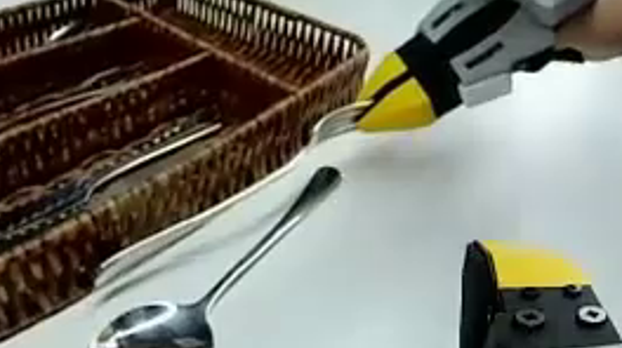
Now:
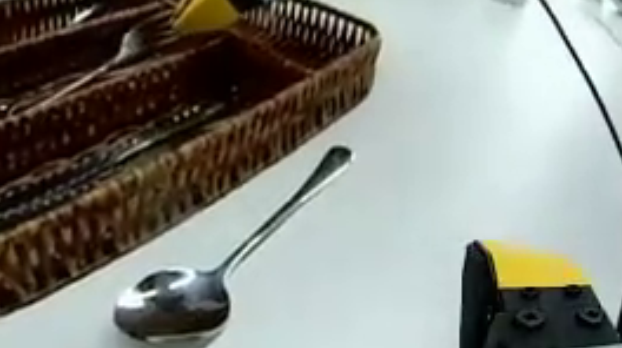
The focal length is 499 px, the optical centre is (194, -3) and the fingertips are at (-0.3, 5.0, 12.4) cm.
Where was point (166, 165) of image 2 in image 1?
[141, 194]
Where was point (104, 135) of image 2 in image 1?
[80, 160]
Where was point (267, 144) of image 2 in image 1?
[250, 167]
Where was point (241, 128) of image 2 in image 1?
[222, 152]
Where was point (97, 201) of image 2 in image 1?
[67, 235]
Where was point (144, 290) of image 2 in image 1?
[122, 327]
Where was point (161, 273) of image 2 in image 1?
[139, 309]
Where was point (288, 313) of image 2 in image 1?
[276, 342]
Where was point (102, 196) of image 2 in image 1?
[72, 230]
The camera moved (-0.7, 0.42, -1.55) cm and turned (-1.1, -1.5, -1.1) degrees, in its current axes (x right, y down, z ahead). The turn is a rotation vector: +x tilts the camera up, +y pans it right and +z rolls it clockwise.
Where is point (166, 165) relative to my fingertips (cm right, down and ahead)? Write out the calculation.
In image 1: (141, 194)
Lens distortion: too large to triangulate
Depth ≈ 23.6 cm
Right of the camera ≈ -1.4 cm
Down from the camera ≈ 8.3 cm
Offset = (right, down, depth) − fingertips = (-1.4, 8.3, 23.6) − (-0.3, 5.0, 12.4) = (-1.1, 3.3, 11.2) cm
Between the fingers? no
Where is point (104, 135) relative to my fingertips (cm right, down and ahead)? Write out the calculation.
In image 1: (80, 160)
Lens distortion: too large to triangulate
Depth ≈ 31.7 cm
Right of the camera ≈ -5.9 cm
Down from the camera ≈ 9.1 cm
Offset = (right, down, depth) − fingertips = (-5.9, 9.1, 31.7) − (-0.3, 5.0, 12.4) = (-5.6, 4.1, 19.3) cm
Between the fingers? no
